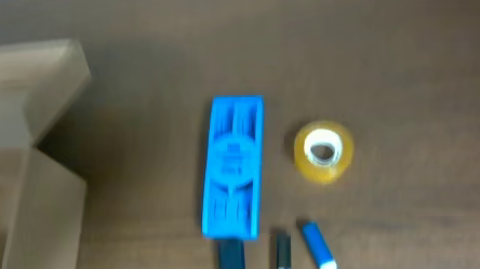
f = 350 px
Would the yellow tape roll appear on the left or right if this photo were shown unmirrored? Answer in JSON.
=> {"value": "right"}
Which side of the yellow tape roll do I nudge, left or right, so it ends up closer to the middle of the image? Answer in JSON.
=> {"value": "right"}
